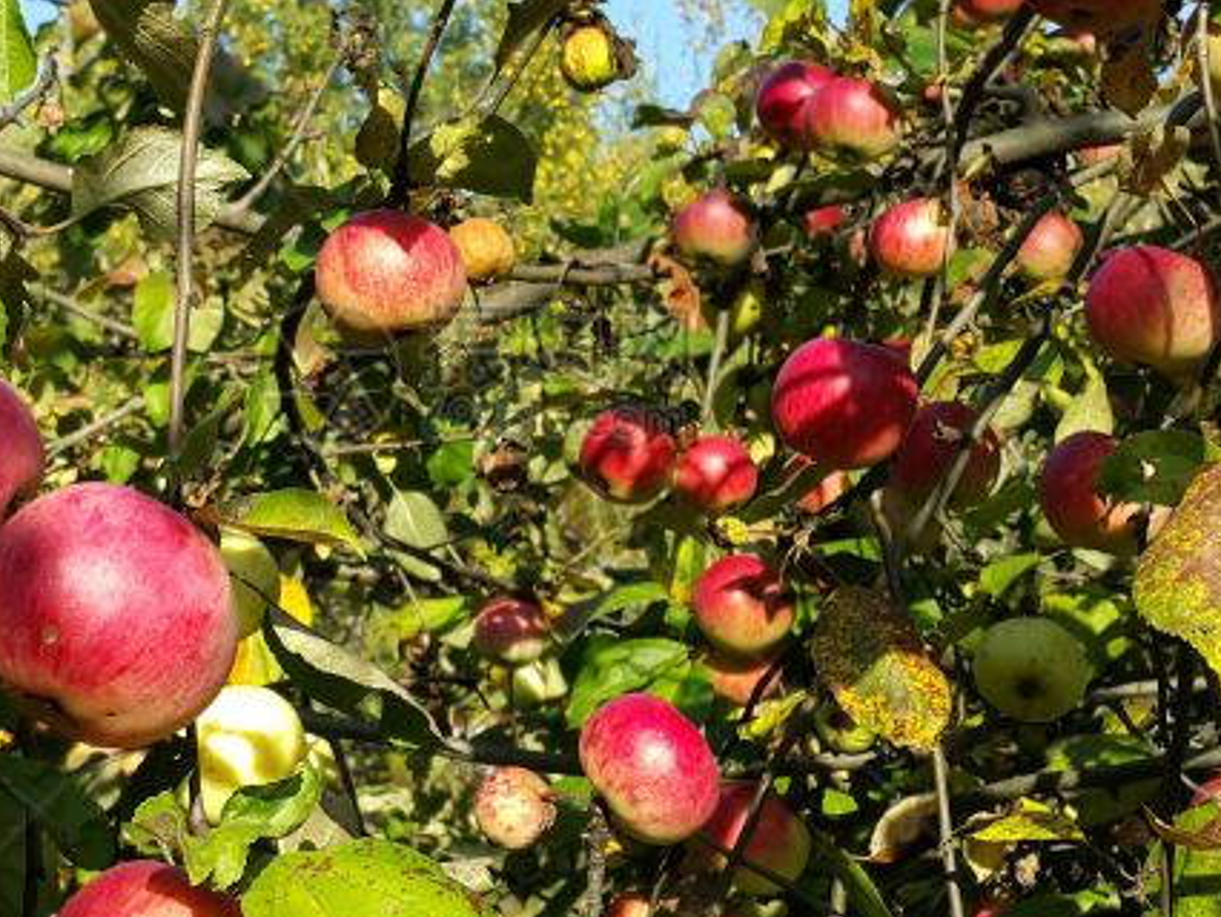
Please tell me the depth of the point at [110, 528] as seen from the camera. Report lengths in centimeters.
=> approximately 76.8 centimeters
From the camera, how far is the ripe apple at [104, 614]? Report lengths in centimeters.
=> approximately 75.7 centimeters
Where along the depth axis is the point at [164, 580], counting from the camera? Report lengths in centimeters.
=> approximately 76.5 centimeters
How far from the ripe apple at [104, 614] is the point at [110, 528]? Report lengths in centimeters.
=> approximately 2.4 centimeters
